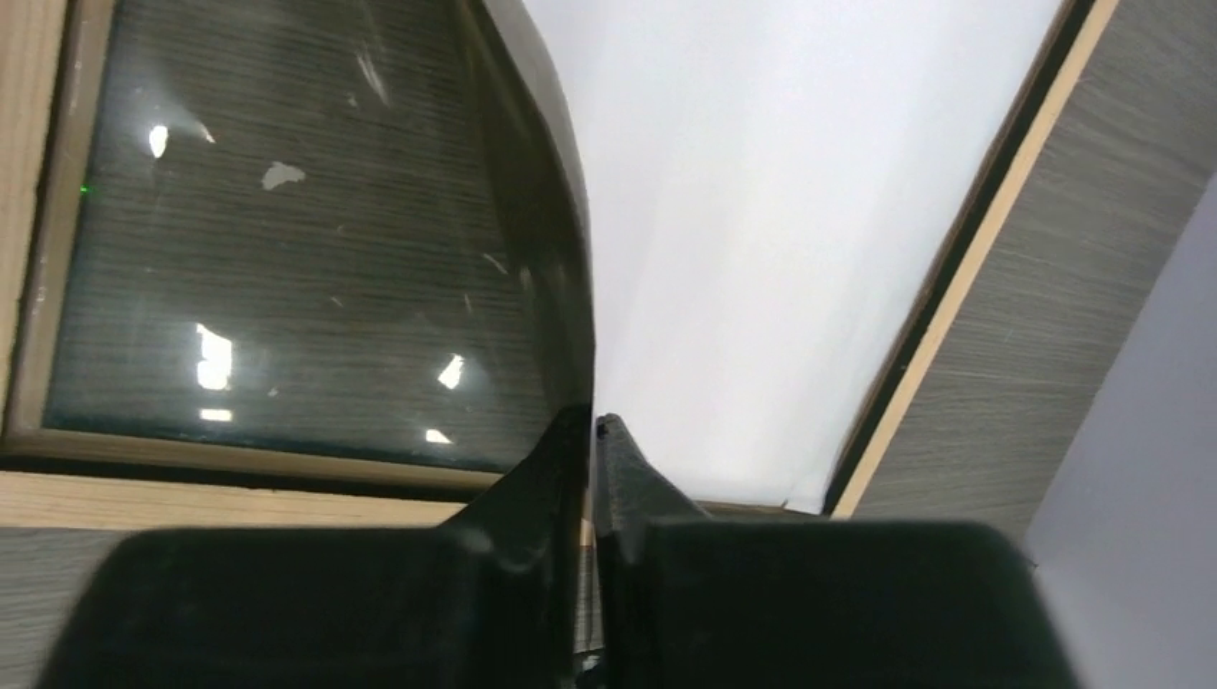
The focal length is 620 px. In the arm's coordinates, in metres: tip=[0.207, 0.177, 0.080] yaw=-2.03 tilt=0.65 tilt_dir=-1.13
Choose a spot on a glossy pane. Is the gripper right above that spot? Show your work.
Glossy pane: at (287, 216)
Where the gripper would land: (500, 336)
Error right in the picture ≈ -0.058 m
Error up in the picture ≈ 0.045 m
Picture right, in the arm's axes = (cos(yaw), sin(yaw)) = (cos(-2.03), sin(-2.03)) = (-0.443, -0.896)
Picture up, in the arm's axes = (-sin(yaw), cos(yaw)) = (0.896, -0.443)
Move = error right × picture right + error up × picture up = -0.058 × (-0.443, -0.896) + 0.045 × (0.896, -0.443) = (0.066, 0.032) m
Goal = tip + move = (0.207, 0.177) + (0.066, 0.032) = (0.273, 0.209) m
Length of the move = √(0.066² + 0.032²) = 0.073 m
Lined up (within 0.02 m)? 0.073 ≥ 0.02, so no
